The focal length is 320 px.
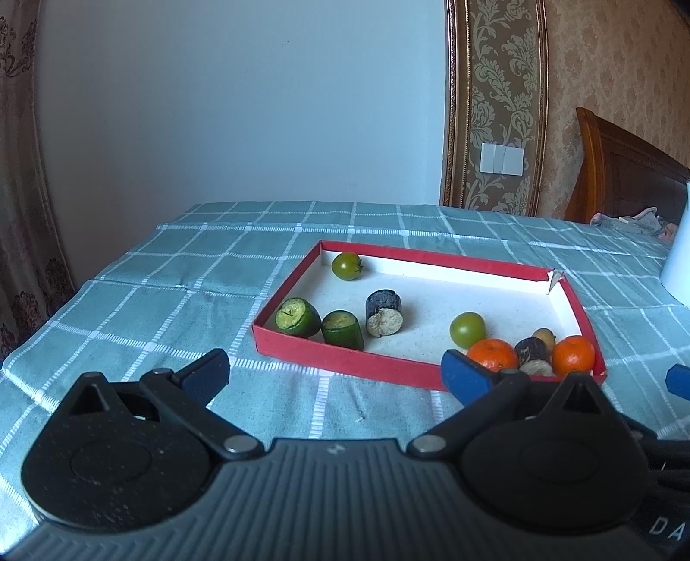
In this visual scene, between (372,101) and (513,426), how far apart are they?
887 mm

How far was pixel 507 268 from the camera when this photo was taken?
1.198ft

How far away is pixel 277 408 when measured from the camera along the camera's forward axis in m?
0.229

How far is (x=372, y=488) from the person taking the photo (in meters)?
0.048

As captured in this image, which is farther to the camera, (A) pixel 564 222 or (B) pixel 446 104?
(B) pixel 446 104

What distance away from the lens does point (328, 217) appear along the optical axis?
61.0 centimetres

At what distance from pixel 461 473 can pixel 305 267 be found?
334 mm

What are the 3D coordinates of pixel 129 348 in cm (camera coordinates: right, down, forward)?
(-21.2, 7.7, 27.6)

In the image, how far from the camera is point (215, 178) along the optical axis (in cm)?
82.8

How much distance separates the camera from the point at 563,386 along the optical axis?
0.075m

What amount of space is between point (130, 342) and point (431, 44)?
965 mm

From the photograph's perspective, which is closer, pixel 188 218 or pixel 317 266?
pixel 317 266

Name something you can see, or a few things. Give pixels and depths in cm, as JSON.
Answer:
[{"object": "cloth-covered table", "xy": [172, 294], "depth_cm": 36.5}, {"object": "shallow red tray", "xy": [345, 363], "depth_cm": 25.0}]

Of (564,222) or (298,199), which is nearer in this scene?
(564,222)

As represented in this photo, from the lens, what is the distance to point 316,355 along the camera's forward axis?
0.256 m

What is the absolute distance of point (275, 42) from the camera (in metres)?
0.682

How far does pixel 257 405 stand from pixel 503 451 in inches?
8.34

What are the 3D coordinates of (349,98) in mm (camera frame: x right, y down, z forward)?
(39, -473, 777)
